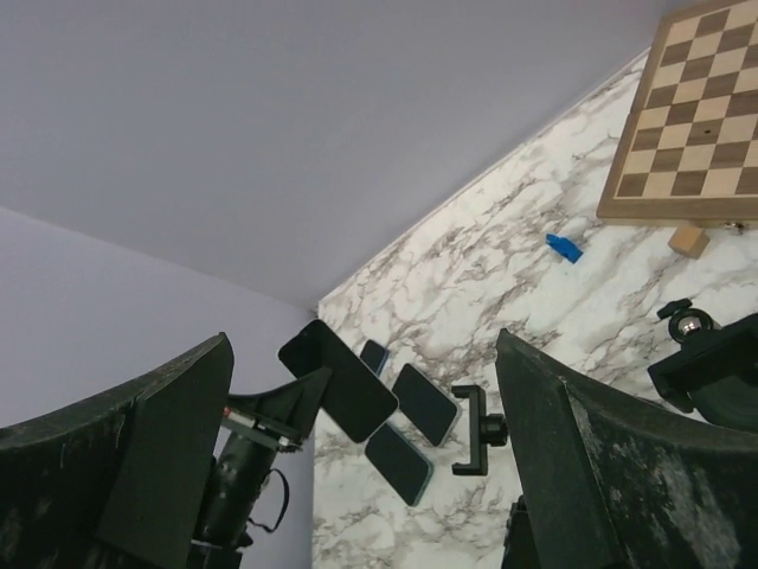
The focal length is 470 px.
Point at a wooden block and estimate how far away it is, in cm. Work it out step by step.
Position in the image: (691, 240)
Edges: (681, 254), (697, 228)
Span in the image = √((697 - 681)² + (254 - 228)²) = 31 px
Physical span ≈ 3.0 cm
Depth = focal length × physical span / span in the image = 470 × 3.0 / 31 = 45.5 cm
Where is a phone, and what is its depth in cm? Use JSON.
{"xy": [398, 461], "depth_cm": 71.6}
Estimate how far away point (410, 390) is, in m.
0.744
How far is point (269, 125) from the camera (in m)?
0.707
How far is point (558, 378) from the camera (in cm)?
10.3
